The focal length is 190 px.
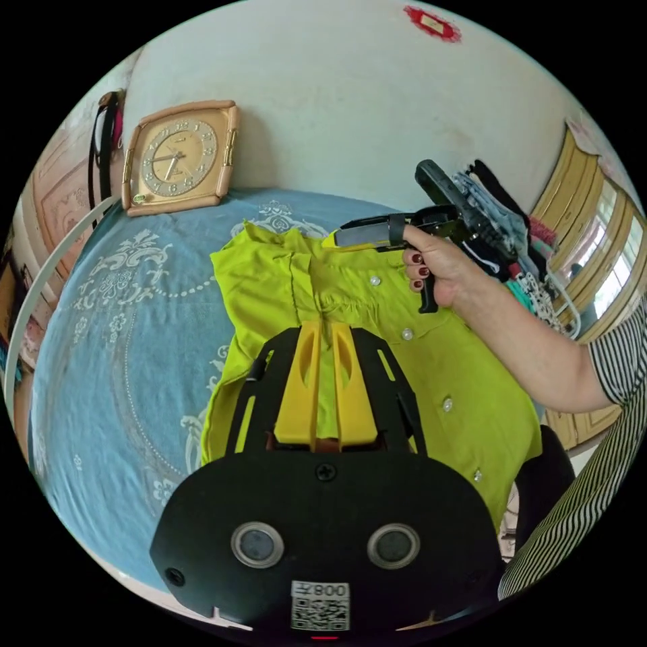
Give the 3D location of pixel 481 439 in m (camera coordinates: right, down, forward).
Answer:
(0.261, 0.184, 0.220)

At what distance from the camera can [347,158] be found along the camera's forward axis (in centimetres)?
52.5

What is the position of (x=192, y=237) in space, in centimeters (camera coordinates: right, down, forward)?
(-30.1, -20.6, 33.7)

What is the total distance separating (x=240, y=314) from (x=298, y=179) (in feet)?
2.050

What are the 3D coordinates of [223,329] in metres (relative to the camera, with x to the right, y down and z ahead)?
(-0.142, 0.000, 0.242)

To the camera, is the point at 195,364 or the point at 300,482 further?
the point at 195,364

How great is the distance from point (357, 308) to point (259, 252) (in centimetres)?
18.9

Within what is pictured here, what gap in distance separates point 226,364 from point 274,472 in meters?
0.188

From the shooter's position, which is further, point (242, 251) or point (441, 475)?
point (242, 251)

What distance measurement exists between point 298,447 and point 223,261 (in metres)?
0.317

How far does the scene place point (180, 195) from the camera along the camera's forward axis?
38.2 cm

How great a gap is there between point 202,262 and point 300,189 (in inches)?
20.41

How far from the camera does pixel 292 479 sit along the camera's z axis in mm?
45

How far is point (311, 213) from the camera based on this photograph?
1.618 ft

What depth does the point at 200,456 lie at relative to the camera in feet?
0.487

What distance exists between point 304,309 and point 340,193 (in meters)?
0.639

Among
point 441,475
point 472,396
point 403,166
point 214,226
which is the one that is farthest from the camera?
point 403,166

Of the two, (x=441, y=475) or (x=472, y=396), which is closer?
(x=441, y=475)

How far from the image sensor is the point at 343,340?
0.347 feet

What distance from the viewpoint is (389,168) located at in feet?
1.886

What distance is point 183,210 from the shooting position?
39.7cm

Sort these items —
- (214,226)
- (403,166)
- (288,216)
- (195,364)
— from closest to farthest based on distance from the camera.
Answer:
(195,364) → (214,226) → (288,216) → (403,166)

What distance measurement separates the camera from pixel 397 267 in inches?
16.69
